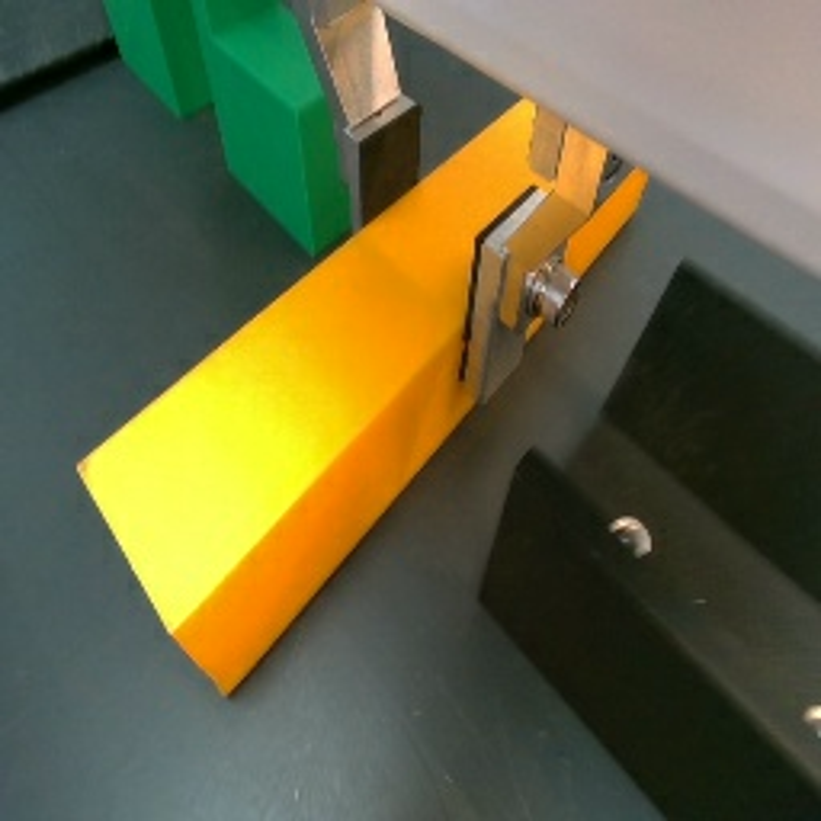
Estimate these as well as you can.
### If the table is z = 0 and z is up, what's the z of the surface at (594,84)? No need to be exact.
0.10 metres

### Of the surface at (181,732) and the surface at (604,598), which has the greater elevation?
the surface at (604,598)

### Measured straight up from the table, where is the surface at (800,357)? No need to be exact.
0.04 metres

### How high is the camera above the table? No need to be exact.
0.13 metres

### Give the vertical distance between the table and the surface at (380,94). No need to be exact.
0.06 metres

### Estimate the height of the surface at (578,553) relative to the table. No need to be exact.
0.05 metres

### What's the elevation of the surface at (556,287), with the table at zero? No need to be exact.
0.05 metres

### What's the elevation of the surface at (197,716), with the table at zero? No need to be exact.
0.00 metres

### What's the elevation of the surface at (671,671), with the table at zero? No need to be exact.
0.04 metres

